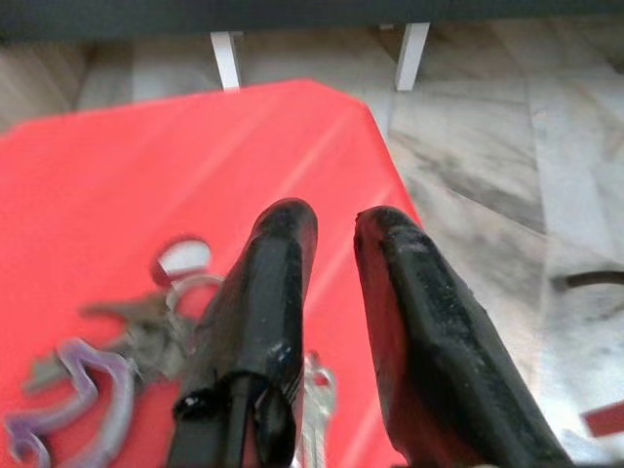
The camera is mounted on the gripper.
Is point (569, 340) more distant from the camera than 39 cm? Reply YES or NO.
Answer: YES
How much distance separates the camera from point (109, 412)?
Answer: Somewhere near 15.6 cm.
Which of point (468, 230) and point (82, 62) is at the front, depth-wise?
Answer: It's point (468, 230).
Compare the depth of point (147, 435) and point (531, 78); which is closer to the camera?
Answer: Point (147, 435) is nearer.
Give the depth of point (368, 29) relative to the camera.
Answer: Depth: 103.0 cm.
Judging from the image, how far is point (147, 435) from point (468, 230)?
Answer: I'd say 68.3 cm.
Distance between point (109, 412) and point (82, 62) please
Answer: Close to 100.6 cm.
